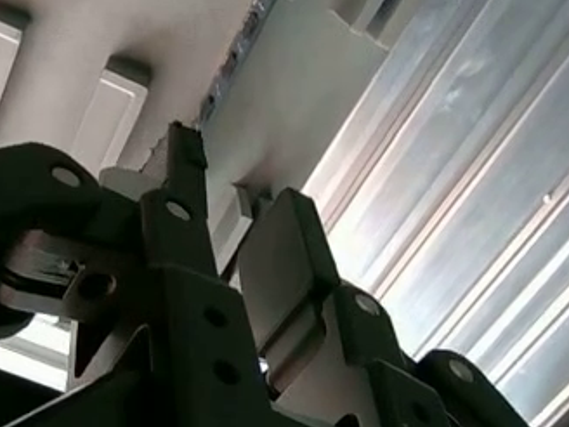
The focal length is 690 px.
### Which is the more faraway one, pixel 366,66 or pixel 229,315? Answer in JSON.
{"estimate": "pixel 366,66"}

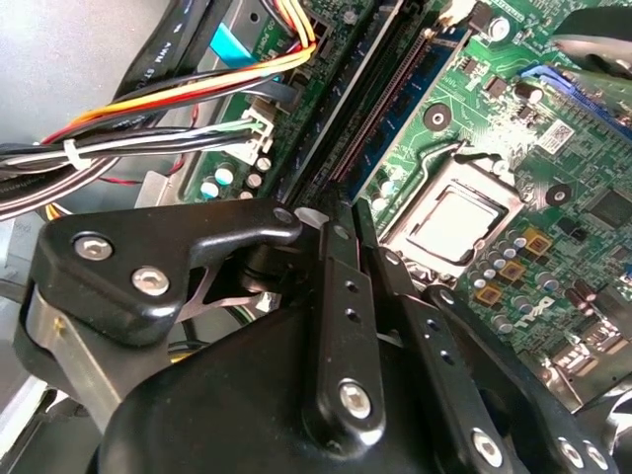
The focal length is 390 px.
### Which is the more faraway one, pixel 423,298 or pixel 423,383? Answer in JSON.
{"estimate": "pixel 423,298"}

